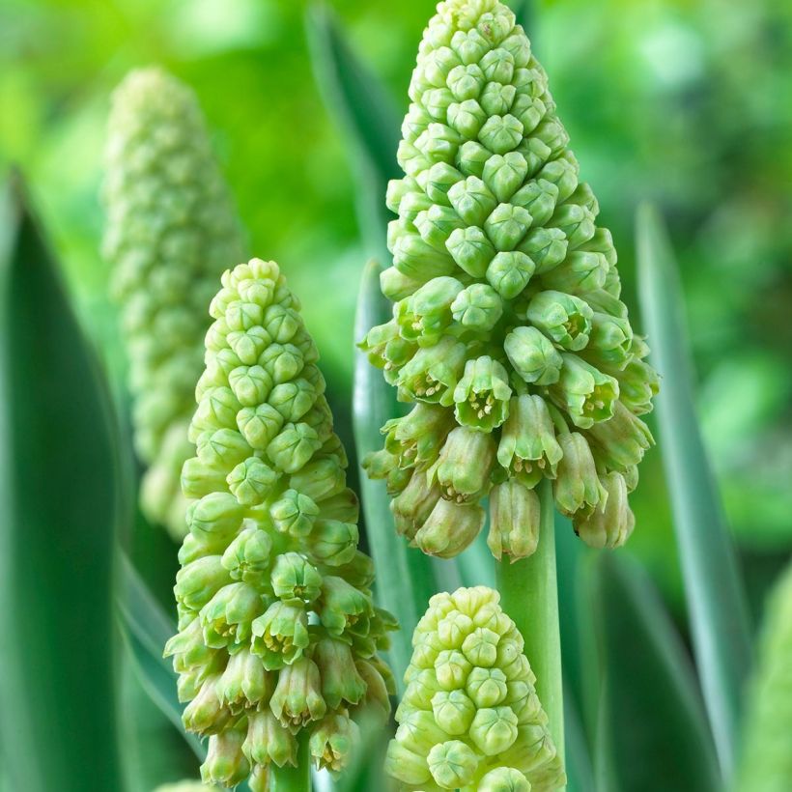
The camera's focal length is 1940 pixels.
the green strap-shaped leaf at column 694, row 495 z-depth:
11 in.
